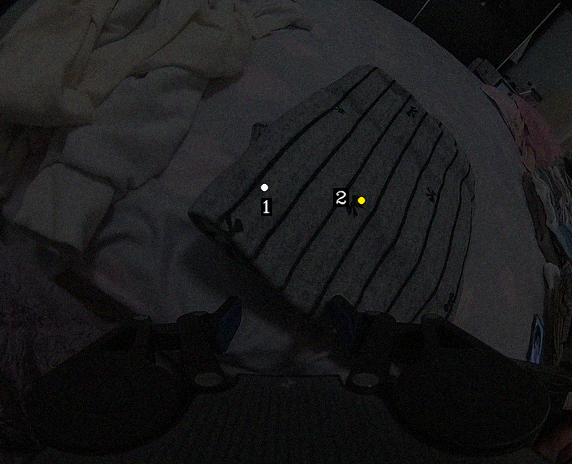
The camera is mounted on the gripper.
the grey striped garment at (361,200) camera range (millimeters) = 193
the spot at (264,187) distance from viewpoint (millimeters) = 159
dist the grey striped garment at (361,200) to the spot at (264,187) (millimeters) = 76
